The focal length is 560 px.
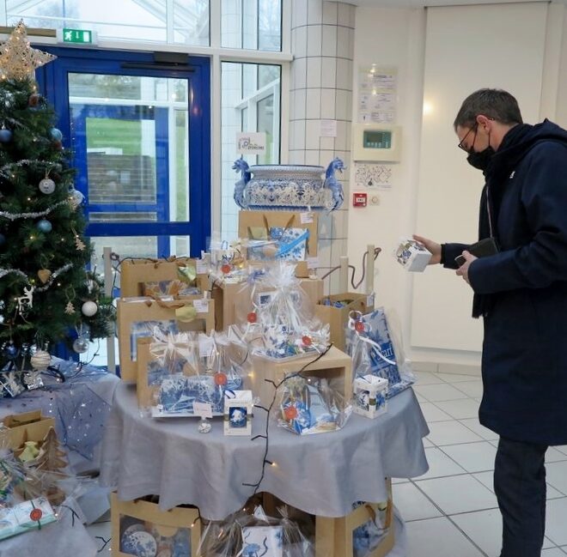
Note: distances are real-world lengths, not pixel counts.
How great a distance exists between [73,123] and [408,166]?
7.63 feet

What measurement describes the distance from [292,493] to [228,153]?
3031 mm

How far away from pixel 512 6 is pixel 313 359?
3150mm

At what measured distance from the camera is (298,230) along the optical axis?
2371 millimetres

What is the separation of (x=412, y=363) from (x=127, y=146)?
2.58 metres

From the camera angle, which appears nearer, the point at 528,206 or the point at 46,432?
the point at 528,206

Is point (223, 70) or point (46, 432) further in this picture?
point (223, 70)

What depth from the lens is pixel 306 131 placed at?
3838mm

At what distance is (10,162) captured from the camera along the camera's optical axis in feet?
7.27

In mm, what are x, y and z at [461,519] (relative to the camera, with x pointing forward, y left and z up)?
(2305, -734, -994)

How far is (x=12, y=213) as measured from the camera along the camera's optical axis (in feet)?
7.23

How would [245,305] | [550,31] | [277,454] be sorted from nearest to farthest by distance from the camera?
[277,454]
[245,305]
[550,31]

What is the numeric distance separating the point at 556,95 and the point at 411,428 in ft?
9.84

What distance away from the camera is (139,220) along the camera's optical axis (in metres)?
3.99

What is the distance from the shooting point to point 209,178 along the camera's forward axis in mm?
4047

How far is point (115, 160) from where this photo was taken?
3.92 meters

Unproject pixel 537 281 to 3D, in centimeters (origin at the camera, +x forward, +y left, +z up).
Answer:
(153, -70, -1)

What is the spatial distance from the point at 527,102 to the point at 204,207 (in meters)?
2.31

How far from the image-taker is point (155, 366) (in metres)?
1.66

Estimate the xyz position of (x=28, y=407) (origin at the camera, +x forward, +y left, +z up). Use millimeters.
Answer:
(2240, 1019, -516)

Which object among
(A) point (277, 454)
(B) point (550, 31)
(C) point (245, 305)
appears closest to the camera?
(A) point (277, 454)

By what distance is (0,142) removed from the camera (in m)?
2.24
